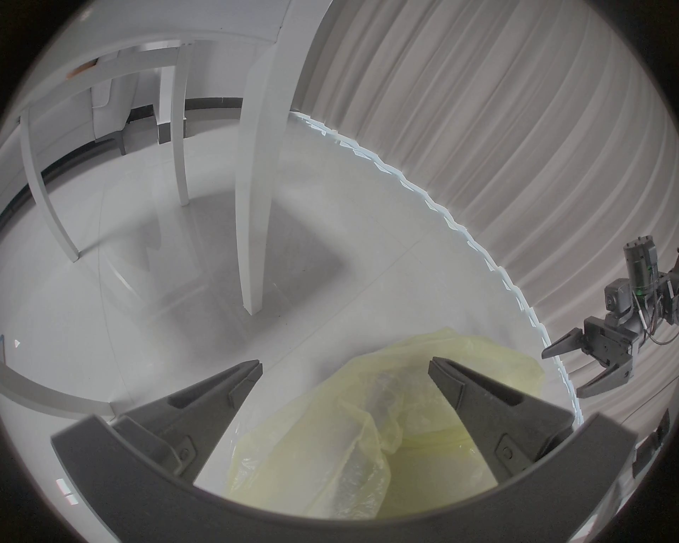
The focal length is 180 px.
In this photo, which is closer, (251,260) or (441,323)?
(251,260)

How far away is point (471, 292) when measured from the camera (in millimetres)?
662

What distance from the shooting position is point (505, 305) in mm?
753

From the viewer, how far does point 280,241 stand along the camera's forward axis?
17.32 inches

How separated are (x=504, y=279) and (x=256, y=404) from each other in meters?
1.389

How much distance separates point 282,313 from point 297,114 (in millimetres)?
1966

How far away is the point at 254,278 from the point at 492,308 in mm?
926

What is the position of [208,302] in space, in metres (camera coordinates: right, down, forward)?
(-0.243, 0.056, 0.292)

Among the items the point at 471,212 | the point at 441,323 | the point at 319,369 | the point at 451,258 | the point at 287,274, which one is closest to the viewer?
the point at 319,369

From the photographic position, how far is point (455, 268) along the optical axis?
28.11 inches

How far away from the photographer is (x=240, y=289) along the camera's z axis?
1.087 ft

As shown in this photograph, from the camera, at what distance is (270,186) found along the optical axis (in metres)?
0.142

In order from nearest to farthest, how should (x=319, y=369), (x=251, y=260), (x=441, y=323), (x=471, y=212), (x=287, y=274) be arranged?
(x=251, y=260), (x=319, y=369), (x=287, y=274), (x=441, y=323), (x=471, y=212)

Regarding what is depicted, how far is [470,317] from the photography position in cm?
56.4

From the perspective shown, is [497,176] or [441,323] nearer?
[441,323]

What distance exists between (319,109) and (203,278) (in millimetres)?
1708

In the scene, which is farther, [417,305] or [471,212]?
[471,212]

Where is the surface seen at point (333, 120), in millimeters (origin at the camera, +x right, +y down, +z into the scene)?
(-56, -1250, 1236)

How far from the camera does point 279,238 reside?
44.3 centimetres

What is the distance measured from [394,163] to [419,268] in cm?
94.6

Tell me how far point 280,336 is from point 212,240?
0.886ft

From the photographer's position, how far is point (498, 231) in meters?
0.880

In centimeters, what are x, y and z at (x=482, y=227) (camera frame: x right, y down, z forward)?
(88.1, -28.2, 94.0)
